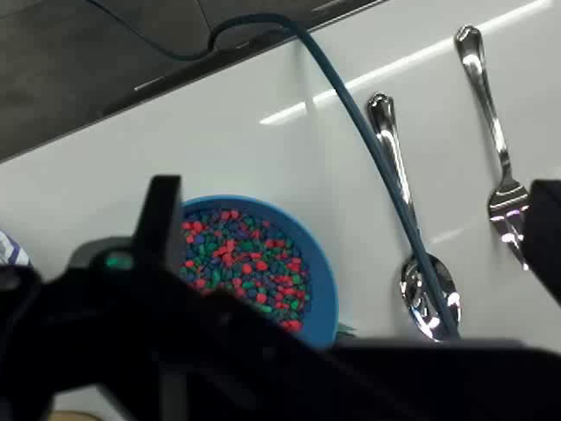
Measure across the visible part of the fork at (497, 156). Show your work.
Real size ~ 21.5 cm
Opposite edges: (472, 26), (519, 263)
Size in pixels = sqrt((519 - 472)**2 + (263 - 26)**2) = 242 px
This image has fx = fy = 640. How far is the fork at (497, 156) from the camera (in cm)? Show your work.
Depth = focal length * real size / size in pixels = 640 * 21.5 / 242 = 56.9 cm
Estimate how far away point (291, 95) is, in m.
0.513
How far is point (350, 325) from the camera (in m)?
0.536
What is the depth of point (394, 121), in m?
0.533
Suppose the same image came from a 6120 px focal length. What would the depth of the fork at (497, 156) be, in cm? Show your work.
Depth = focal length * real size / size in pixels = 6120 * 21.5 / 242 = 543.7 cm
